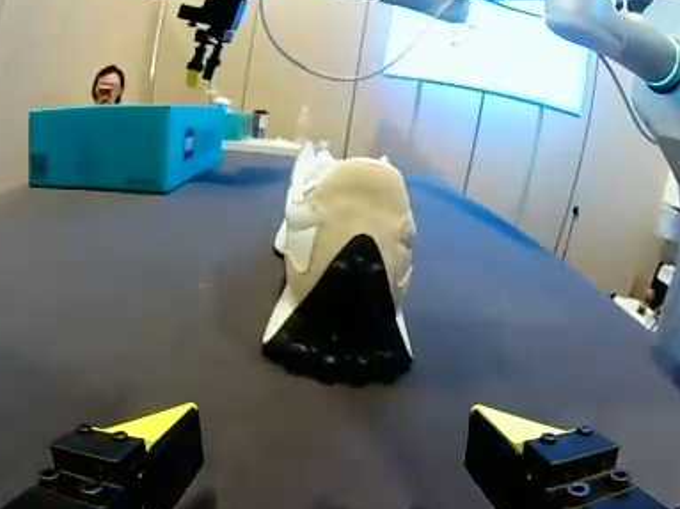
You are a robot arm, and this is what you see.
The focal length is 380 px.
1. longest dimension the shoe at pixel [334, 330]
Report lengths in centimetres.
12.6cm
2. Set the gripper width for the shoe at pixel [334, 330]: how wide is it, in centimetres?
7.1cm
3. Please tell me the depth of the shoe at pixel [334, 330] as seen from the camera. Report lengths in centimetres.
20.6cm
